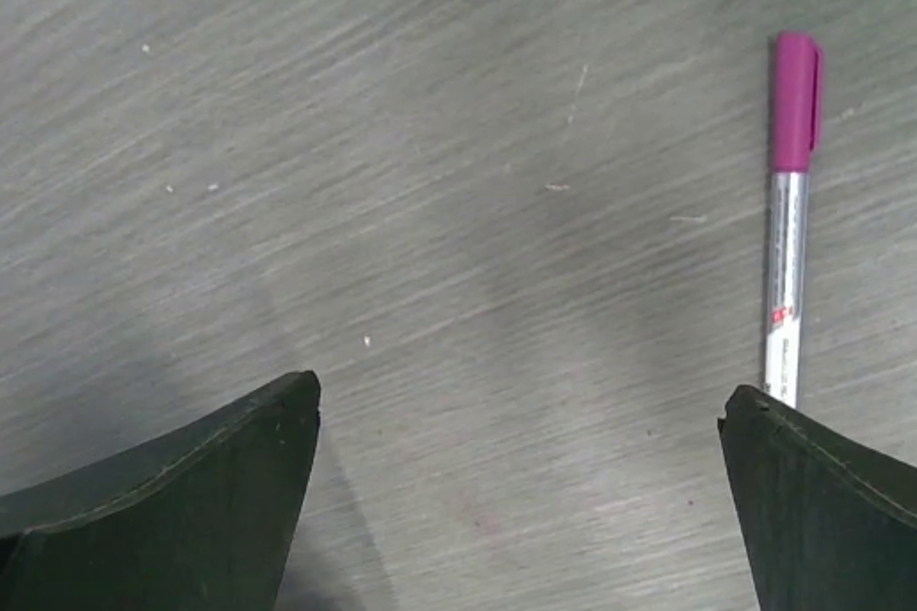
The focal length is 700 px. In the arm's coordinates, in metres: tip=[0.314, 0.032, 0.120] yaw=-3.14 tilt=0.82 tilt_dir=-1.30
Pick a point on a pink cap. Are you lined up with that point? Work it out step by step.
Pink cap: pixel (798, 66)
Spot straight below the gripper: (603, 336)
Error right in the picture ≈ 0.061 m
Error up in the picture ≈ 0.089 m
Picture right, in the arm's axes = (cos(yaw), sin(yaw)) = (cos(-3.14), sin(-3.14)) = (-1.000, -0.002)
Picture up, in the arm's axes = (-sin(yaw), cos(yaw)) = (0.002, -1.000)
Move = error right × picture right + error up × picture up = 0.061 × (-1.000, -0.002) + 0.089 × (0.002, -1.000) = (-0.061, -0.089) m
Goal = tip + move = (0.314, 0.032) + (-0.061, -0.089) = (0.253, -0.057) m
Distance to move = √((-0.061)² + (-0.089)²) = 0.108 m
Lined up (within 0.02 m)? 0.108 ≥ 0.02, so no
